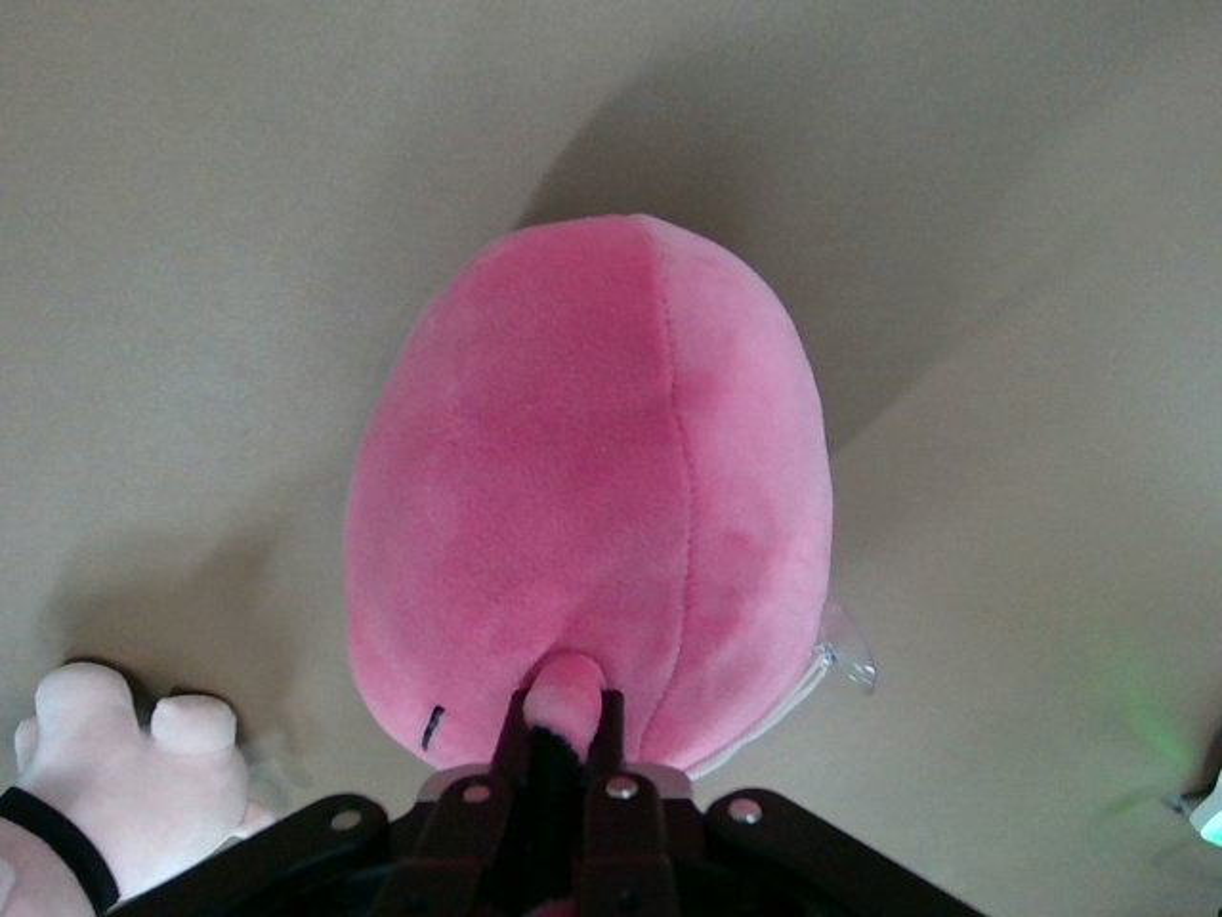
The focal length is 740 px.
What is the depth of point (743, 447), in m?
0.16
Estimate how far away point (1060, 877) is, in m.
0.51
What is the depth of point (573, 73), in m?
0.23
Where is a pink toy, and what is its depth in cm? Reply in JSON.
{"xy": [592, 505], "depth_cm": 14.6}
